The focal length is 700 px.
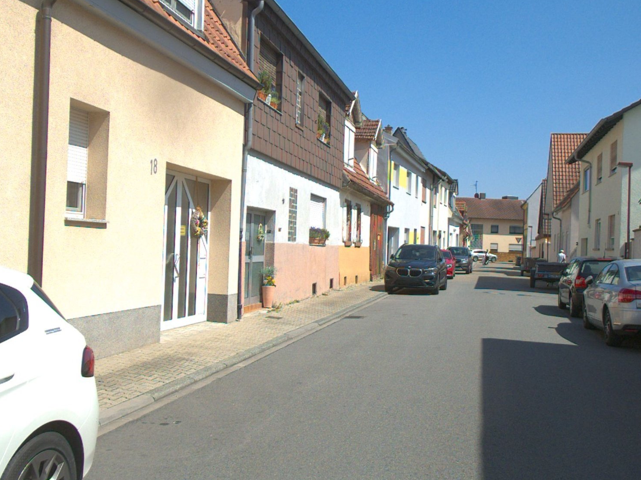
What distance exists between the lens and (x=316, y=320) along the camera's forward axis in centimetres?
1403

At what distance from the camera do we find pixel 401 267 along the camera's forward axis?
75.6 ft

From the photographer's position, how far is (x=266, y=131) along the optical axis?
1437 cm

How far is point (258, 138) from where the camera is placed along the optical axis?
1386cm

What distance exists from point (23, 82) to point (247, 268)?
8.06 metres

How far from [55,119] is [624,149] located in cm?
2328

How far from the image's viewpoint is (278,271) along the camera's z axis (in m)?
15.7

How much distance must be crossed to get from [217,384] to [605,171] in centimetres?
2597

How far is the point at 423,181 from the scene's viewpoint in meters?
44.0

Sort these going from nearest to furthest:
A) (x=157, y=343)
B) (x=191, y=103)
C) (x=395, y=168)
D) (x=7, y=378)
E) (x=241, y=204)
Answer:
(x=7, y=378) < (x=157, y=343) < (x=191, y=103) < (x=241, y=204) < (x=395, y=168)

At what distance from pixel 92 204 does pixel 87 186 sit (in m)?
0.23

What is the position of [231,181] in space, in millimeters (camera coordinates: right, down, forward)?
(-1609, -1006, 12556)

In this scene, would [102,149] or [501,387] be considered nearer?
[501,387]

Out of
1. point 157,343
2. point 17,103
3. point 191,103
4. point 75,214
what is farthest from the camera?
point 191,103

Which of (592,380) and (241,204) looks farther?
(241,204)

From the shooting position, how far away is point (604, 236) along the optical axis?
2948cm

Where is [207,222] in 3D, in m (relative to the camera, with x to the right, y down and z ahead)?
(-1.98, -0.29, 12.11)

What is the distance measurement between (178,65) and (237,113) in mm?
2476

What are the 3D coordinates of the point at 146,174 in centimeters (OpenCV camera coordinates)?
(-235, -85, 935)

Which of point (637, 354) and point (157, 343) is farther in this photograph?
point (637, 354)

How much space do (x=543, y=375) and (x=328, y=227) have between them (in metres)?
12.5

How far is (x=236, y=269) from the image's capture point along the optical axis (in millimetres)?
12829

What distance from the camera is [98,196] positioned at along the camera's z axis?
846cm
